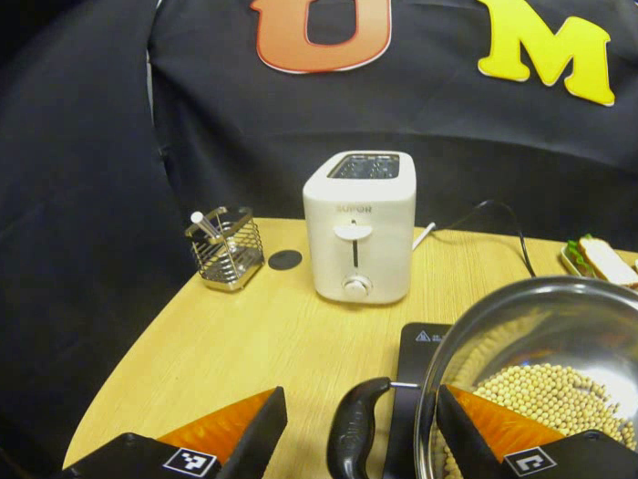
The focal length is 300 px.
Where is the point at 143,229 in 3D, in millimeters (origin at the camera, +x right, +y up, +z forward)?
(-393, 37, 566)

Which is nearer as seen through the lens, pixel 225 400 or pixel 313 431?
pixel 313 431

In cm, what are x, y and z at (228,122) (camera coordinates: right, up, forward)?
(-19.7, 27.8, 54.8)

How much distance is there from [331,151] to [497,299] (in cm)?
45.3

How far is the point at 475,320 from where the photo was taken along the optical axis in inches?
6.30

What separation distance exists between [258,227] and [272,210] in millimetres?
100

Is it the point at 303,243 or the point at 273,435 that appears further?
the point at 303,243

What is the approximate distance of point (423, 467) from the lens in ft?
0.281

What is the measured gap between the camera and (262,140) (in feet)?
1.827

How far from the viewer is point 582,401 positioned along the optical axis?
0.118 metres

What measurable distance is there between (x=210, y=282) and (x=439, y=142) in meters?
0.471

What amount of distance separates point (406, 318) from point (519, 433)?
0.807 ft

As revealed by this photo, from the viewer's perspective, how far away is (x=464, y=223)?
0.542 m

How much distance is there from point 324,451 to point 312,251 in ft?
0.747

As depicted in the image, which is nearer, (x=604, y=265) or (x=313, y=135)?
(x=604, y=265)

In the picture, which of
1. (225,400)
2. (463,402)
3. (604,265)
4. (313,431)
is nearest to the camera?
(463,402)

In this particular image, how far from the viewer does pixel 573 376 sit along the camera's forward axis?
0.472 feet

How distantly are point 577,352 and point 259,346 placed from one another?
31.6 centimetres

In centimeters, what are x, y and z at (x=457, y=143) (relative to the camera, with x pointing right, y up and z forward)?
(25.0, 21.4, 48.1)

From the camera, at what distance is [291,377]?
251 mm

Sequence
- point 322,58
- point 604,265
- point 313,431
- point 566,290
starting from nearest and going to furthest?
point 566,290 < point 313,431 < point 604,265 < point 322,58

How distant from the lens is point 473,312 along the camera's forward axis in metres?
0.163

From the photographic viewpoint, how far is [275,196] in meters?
0.611
